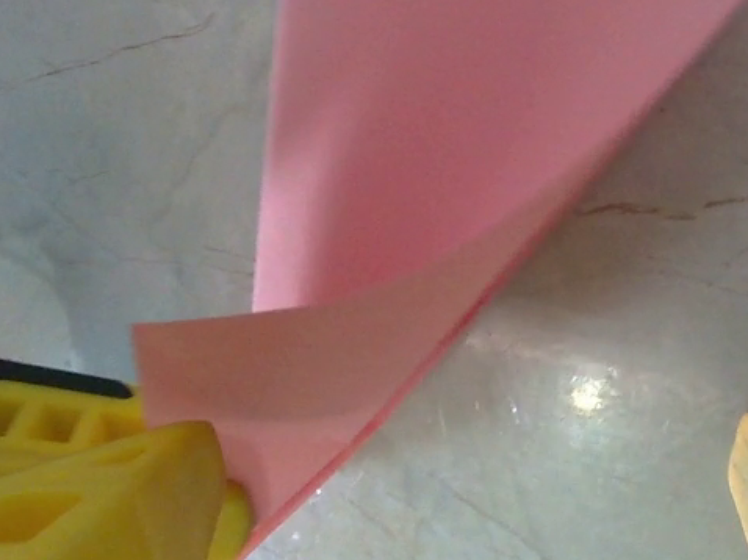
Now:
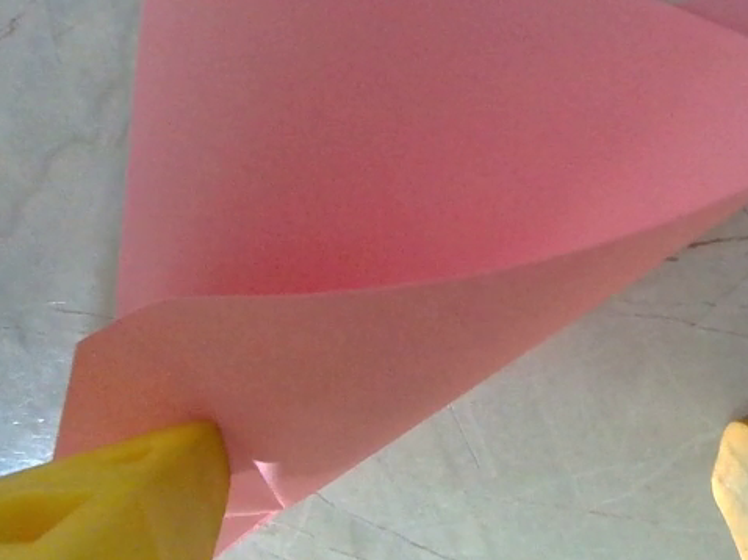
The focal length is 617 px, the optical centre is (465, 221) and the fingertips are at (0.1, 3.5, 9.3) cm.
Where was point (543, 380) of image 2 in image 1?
[577, 337]
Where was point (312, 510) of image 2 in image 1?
[373, 450]
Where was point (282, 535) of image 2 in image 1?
[349, 474]
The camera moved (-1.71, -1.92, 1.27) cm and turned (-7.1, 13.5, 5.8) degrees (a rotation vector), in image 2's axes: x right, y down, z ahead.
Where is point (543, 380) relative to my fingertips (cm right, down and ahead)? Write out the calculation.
In image 1: (577, 337)
Lens distortion: small
With the camera's turn undone = (577, 337) rotated by (7.1, -13.5, -5.8) degrees = (437, 254)
Parallax in y = 254 - 380 = -126 px
Pixels from centre = 254 - 221 = 33 px
Depth = (focal length × move down - pixels from centre × move ahead) / parallax = (617 × (-1.92) - 33 × 1.27) / (-126) = (-1184.64 - 41.91) / (-126) = -1226.55 / (-126) = 9.7 cm
Right of the camera = (x - centre x) × depth / focal length = (543 - 465) × 9.7 / 617 = 1.2 cm
Down from the camera = (y - centre y) × depth / focal length = (380 - 221) × 9.7 / 617 = 2.5 cm
Offset = (right, down, depth) - fingertips = (1.2, 2.5, 9.7) - (0.1, 3.5, 9.3) = (1.1, -1.0, 0.4) cm
Would the fingertips close on that exact spot? maybe
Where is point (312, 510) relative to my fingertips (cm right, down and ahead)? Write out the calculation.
In image 1: (373, 450)
Lens distortion: small
With the camera's turn undone = (373, 450) rotated by (7.1, -13.5, -5.8) degrees = (244, 393)
Parallax in y = 393 - 510 = -117 px
Pixels from centre = 393 - 221 = 172 px
Depth = (focal length × move down - pixels from centre × move ahead) / parallax = (617 × (-1.92) - 172 × 1.27) / (-117) = (-1184.64 - 218.44) / (-117) = -1403.08 / (-117) = 12.0 cm
Right of the camera = (x - centre x) × depth / focal length = (312 - 465) × 12.0 / 617 = -3.0 cm
Down from the camera = (y - centre y) × depth / focal length = (510 - 221) × 12.0 / 617 = 5.6 cm
Offset = (right, down, depth) - fingertips = (-3.0, 5.6, 12.0) - (0.1, 3.5, 9.3) = (-3.1, 2.1, 2.7) cm
Would the fingertips close on that exact spot? no
